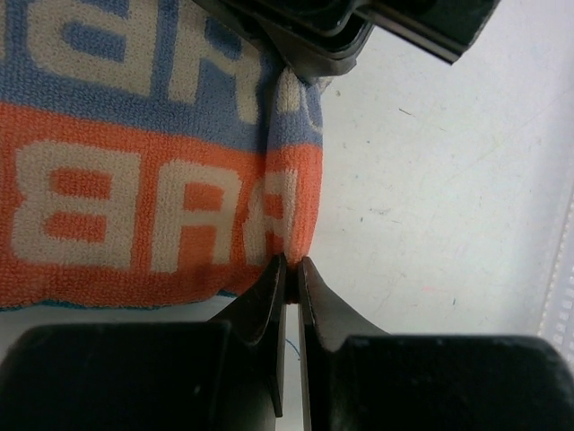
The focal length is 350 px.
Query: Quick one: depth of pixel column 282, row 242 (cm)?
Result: Roughly 14.6 centimetres.
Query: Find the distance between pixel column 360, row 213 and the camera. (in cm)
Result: Roughly 19.9 centimetres.
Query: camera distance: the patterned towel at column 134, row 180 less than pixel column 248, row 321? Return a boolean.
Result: false
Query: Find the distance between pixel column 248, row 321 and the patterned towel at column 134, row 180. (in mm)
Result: Looks like 76 millimetres.
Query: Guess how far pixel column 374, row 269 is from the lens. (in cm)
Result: I'd say 21.3 centimetres.
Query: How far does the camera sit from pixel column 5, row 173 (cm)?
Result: Somewhere near 10.8 centimetres.
